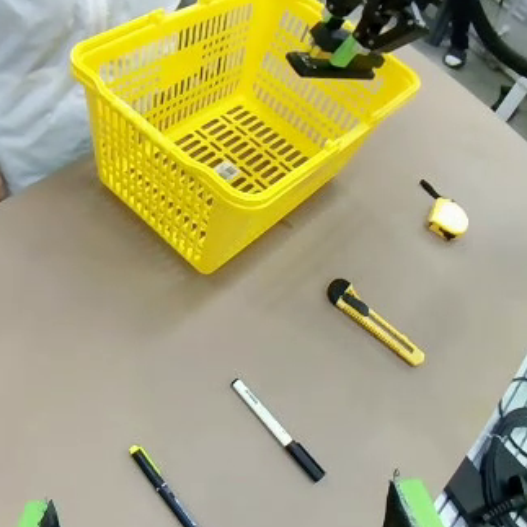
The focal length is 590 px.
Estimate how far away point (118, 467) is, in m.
0.560
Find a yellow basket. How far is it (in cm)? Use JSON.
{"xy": [216, 141], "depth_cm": 77.4}
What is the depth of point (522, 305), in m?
0.755
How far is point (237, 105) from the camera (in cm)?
81.3
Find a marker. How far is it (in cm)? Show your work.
Pixel: (287, 442)
Edges: (234, 380), (320, 478)
Size in pixels = √((320 − 234)² + (478 − 380)²) = 130 px
Physical size ≈ 13.7 cm
Depth = focal length × physical size ÷ size in pixels = 590 × 13.7 ÷ 130 = 62.2 cm
